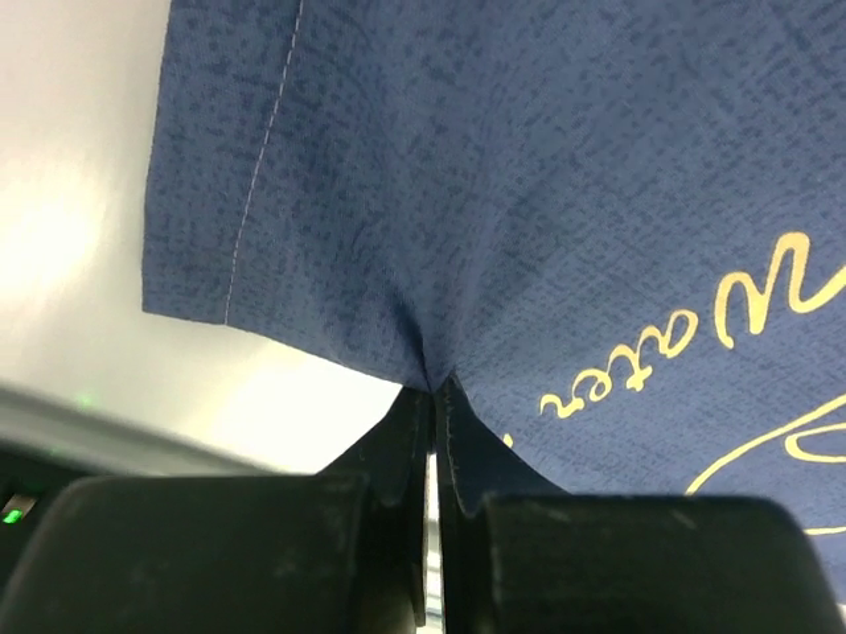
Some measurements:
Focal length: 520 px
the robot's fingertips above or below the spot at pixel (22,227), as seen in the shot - below
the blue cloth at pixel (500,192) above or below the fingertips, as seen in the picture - above
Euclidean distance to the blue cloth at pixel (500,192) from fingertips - 6.3 centimetres
